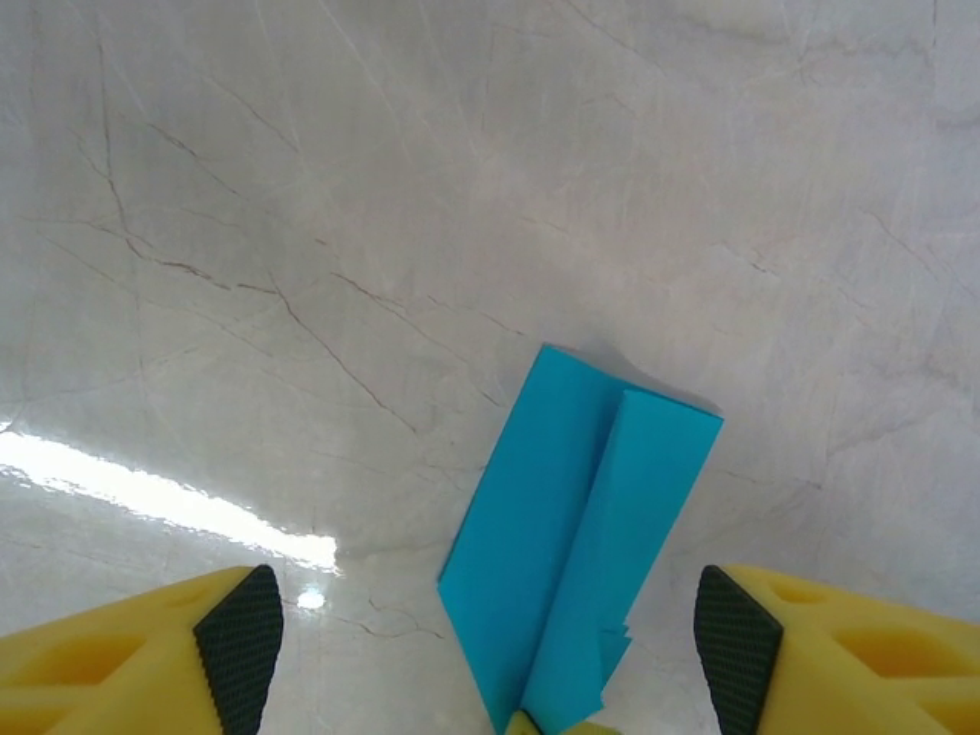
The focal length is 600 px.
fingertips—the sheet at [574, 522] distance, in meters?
0.137m.
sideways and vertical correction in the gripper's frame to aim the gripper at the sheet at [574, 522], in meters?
Right: 0.034m and down: 0.077m.
